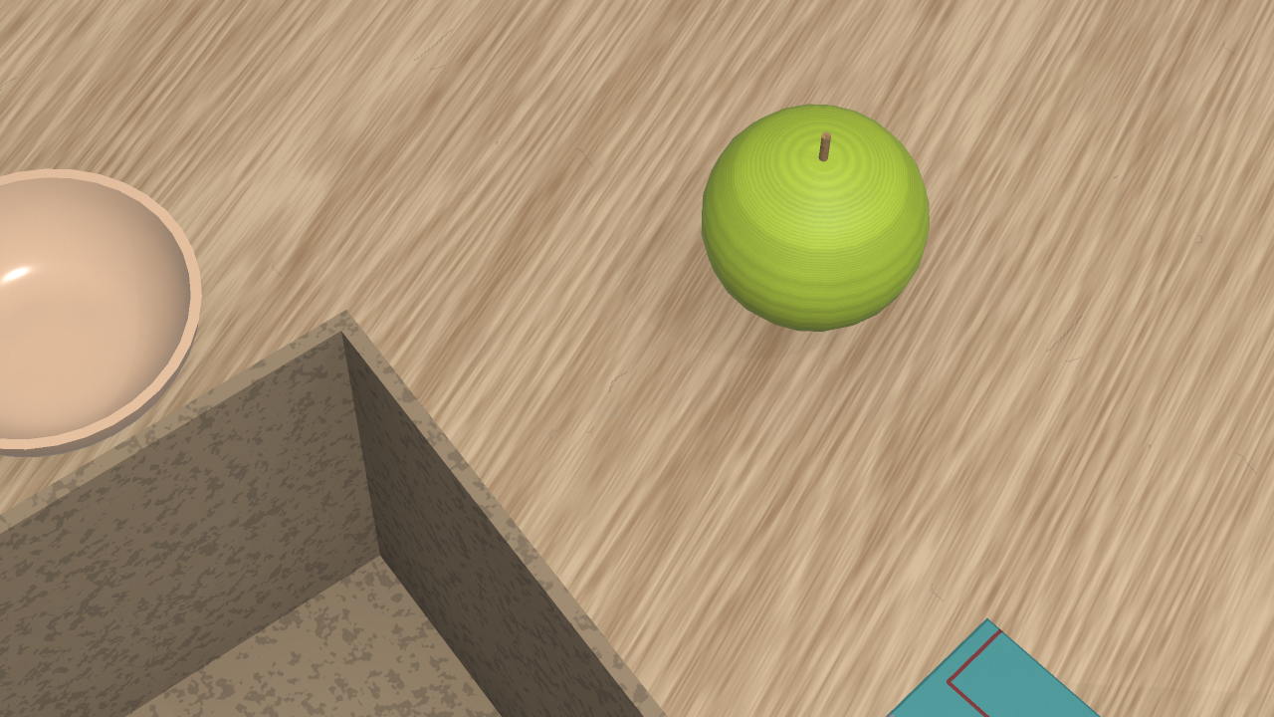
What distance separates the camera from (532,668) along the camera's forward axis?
572mm

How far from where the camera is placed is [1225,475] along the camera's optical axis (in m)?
0.675

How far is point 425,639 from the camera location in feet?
2.110

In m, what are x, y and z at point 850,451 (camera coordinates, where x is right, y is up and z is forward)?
(0.059, -0.026, 0.677)

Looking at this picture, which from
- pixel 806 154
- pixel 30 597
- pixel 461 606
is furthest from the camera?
pixel 806 154

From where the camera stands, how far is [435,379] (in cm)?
68.7

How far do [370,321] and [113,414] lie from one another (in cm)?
8.4

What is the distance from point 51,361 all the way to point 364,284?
9.1cm

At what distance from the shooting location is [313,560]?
632 mm

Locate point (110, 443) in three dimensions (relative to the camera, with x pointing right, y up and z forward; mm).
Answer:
(-145, -24, 675)

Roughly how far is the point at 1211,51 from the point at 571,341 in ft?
0.728

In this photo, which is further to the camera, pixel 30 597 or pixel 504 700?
pixel 504 700

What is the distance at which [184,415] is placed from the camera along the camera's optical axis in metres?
0.543

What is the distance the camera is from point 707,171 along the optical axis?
2.375ft

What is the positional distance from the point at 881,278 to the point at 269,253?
7.05 inches

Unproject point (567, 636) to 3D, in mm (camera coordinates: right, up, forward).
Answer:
(-15, -60, 527)

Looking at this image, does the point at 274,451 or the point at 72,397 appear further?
the point at 72,397

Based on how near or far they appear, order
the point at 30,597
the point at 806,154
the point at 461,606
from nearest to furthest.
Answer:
the point at 30,597 < the point at 461,606 < the point at 806,154

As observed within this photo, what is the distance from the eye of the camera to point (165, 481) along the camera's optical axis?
21.86 inches

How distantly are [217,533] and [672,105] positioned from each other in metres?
0.220

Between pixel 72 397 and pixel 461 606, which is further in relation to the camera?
pixel 72 397

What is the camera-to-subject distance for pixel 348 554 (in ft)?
2.109

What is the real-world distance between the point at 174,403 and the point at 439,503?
0.480 feet
